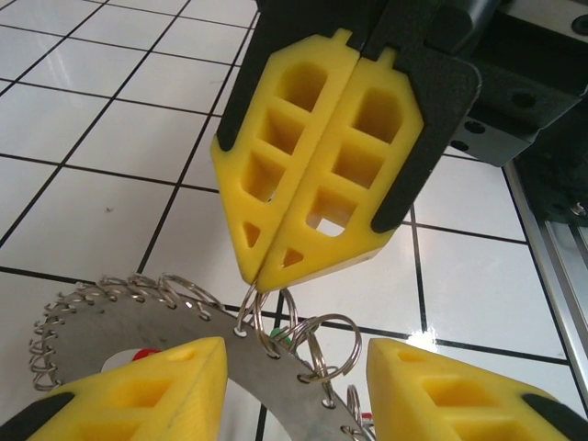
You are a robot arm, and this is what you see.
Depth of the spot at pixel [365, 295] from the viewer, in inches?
10.1 in
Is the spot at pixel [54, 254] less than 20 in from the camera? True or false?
true
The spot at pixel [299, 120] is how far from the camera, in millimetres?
84 mm
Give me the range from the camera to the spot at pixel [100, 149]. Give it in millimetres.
318 mm
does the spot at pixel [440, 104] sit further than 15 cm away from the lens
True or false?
false
